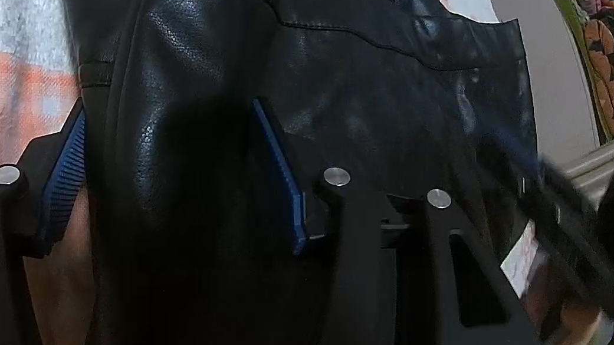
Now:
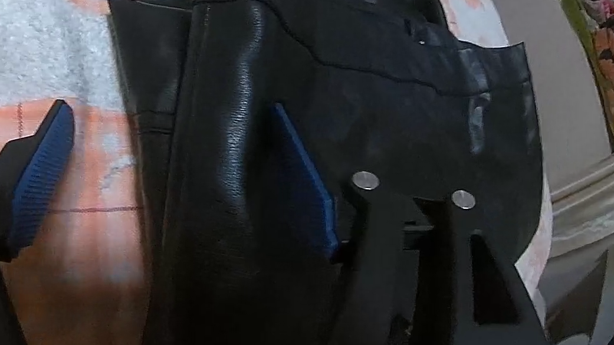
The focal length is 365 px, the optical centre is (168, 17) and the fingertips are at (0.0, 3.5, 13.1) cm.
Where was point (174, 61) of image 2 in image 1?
[120, 6]
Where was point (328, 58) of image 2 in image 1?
[296, 19]
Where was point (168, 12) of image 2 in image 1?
out of view
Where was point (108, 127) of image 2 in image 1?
[50, 88]
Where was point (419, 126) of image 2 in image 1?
[402, 98]
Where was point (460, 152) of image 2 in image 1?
[450, 130]
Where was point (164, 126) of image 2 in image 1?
[104, 77]
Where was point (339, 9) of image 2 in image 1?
out of view
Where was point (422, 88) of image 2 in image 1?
[405, 58]
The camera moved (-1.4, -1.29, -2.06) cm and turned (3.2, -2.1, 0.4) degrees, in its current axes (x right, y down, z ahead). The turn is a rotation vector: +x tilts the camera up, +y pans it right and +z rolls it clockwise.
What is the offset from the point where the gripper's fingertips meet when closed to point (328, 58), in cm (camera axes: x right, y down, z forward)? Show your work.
Match in image 1: (296, 19)
Lens distortion: too large to triangulate
Estimated depth ≈ 17.9 cm
Right of the camera ≈ 8.5 cm
Down from the camera ≈ 2.1 cm
Offset = (right, down, depth) - fingertips = (8.5, 2.1, 17.9) - (0.0, 3.5, 13.1) = (8.5, -1.4, 4.8) cm
Would closing now pinch that exact spot? no
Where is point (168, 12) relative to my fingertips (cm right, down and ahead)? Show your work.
Match in image 1: out of view, so can't triangulate
Estimated depth ≈ 17.0 cm
Right of the camera = (x - centre x) * depth / focal length = (168 - 168) * 17.0 / 365 = 0.0 cm
Down from the camera = (y - centre y) * depth / focal length = (12 - 17) * 17.0 / 365 = -0.2 cm
Offset = (right, down, depth) - fingertips = (0.0, -0.2, 17.0) - (0.0, 3.5, 13.1) = (0.0, -3.7, 3.9) cm
Would closing now pinch that exact spot? no
